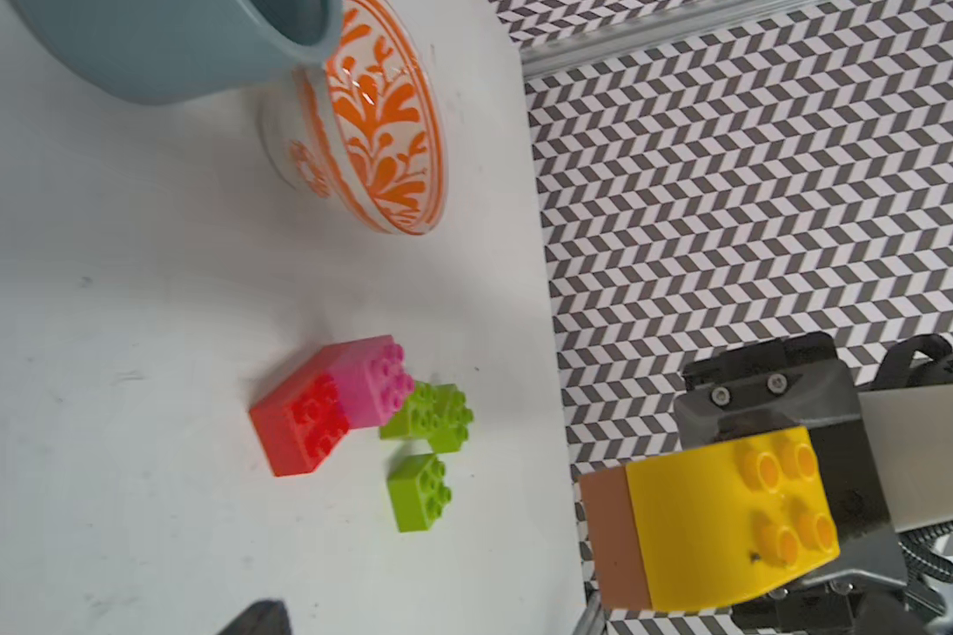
<question>If this photo were flipped top-to-bottom, on which side would the yellow brick near <722, 524> appear, right or left?</question>
<answer>right</answer>
<question>If a hand at the photo's centre retreats from the yellow brick near <722, 524>, does it go right or left?</question>
<answer>left</answer>
